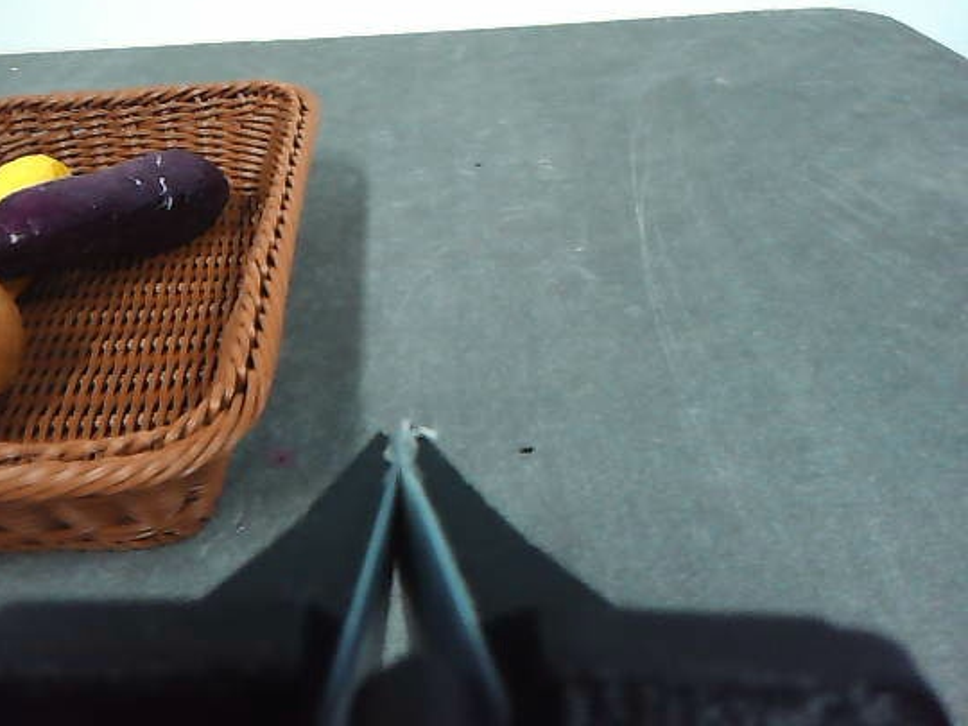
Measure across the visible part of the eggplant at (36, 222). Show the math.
True size ≈ 3.4 cm
Endpoints: (27, 189), (50, 268)
Apparent size = √((50 - 27)² + (268 - 189)²) = 82 px
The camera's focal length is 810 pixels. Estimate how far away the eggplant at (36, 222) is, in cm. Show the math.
Depth = focal length · true size / apparent size = 810 · 3.4 / 82 = 33.6 cm
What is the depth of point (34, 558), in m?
0.264
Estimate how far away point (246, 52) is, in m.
0.704
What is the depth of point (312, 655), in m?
0.060
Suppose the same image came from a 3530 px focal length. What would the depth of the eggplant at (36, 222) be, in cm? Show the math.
Depth = focal length · true size / apparent size = 3530 · 3.4 / 82 = 146.4 cm
